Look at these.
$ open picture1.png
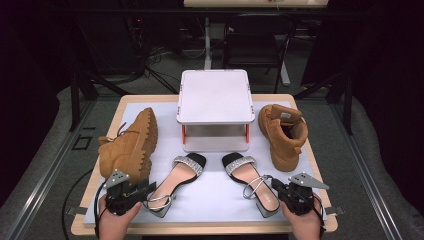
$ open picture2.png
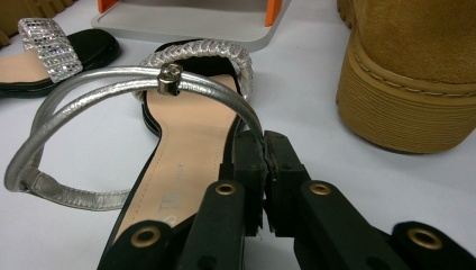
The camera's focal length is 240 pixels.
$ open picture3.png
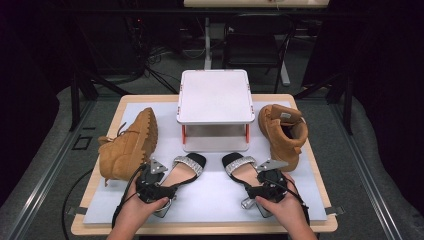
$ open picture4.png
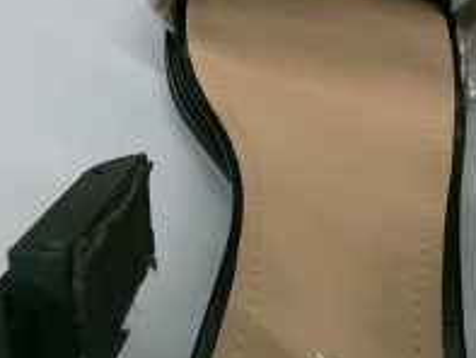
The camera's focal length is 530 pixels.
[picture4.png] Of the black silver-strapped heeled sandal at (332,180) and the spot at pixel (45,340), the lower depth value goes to the spot at pixel (45,340).
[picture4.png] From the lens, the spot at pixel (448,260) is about 11 cm away.
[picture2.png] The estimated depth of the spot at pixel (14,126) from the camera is 23 cm.
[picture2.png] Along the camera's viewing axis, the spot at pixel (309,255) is 7 cm out.
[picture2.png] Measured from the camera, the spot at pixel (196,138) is 15 cm away.
